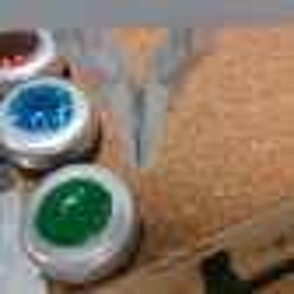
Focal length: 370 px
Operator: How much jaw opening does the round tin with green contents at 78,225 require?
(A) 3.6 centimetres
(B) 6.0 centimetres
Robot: (B) 6.0 centimetres
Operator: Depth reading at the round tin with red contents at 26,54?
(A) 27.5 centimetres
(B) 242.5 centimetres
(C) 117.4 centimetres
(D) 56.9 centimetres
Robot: (A) 27.5 centimetres
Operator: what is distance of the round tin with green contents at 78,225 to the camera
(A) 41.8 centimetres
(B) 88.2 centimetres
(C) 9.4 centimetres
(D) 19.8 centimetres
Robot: (D) 19.8 centimetres
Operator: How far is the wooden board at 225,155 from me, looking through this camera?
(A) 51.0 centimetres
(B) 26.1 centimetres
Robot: (B) 26.1 centimetres
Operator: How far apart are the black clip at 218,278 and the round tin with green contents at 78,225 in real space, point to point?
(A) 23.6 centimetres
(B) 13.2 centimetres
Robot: (B) 13.2 centimetres
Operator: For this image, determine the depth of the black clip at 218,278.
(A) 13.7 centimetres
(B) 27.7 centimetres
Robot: (B) 27.7 centimetres
